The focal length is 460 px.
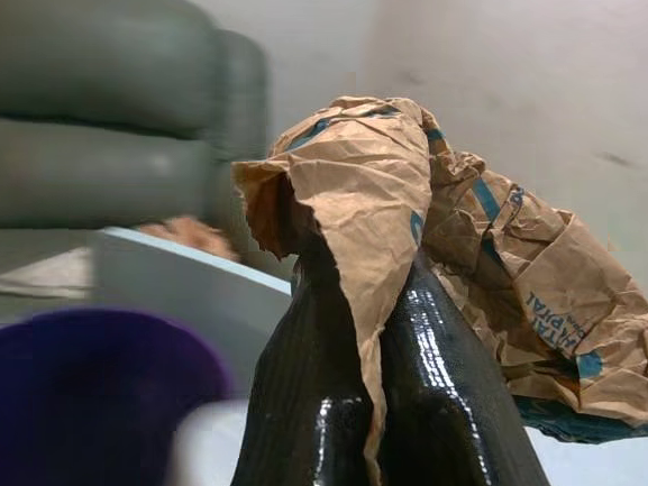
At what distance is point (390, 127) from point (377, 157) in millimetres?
17

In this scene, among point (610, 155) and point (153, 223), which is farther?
point (153, 223)

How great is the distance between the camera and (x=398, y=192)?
3.19 inches

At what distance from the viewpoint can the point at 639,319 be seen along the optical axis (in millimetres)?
105

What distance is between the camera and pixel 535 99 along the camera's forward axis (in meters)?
0.909

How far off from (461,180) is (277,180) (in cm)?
6.1

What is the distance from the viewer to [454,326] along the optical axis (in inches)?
2.57

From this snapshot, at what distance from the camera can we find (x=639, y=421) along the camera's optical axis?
93 millimetres

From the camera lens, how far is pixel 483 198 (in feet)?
0.394

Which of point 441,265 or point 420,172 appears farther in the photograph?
point 441,265

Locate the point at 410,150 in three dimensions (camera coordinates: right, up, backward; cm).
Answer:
(1.8, 2.0, -9.7)

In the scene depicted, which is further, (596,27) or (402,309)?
(596,27)

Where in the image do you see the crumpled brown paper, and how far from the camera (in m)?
[465, 256], 0.121 m

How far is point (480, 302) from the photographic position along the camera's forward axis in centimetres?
11.9

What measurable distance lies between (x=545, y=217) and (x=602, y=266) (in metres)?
0.017

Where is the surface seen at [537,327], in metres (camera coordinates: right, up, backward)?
(0.049, -0.019, -0.105)

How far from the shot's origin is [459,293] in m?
0.121

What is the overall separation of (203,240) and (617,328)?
2.957 ft
